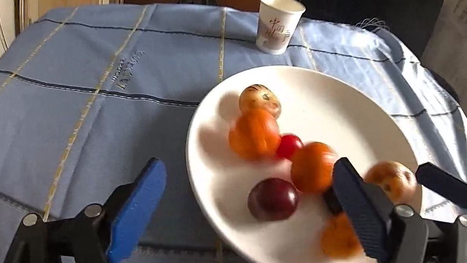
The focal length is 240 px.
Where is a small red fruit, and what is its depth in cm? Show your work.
Position in the image: (290, 146)
Opposite edges: (286, 159), (293, 134)
Apparent span = sqrt((293 - 286)^2 + (159 - 134)^2) = 26 px
Physical span: about 2.4 cm
Distance from the camera = focal length * physical span / apparent span = 240 * 2.4 / 26 = 22.2 cm
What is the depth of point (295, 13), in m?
0.347
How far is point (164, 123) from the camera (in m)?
0.251
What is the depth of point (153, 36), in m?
0.373
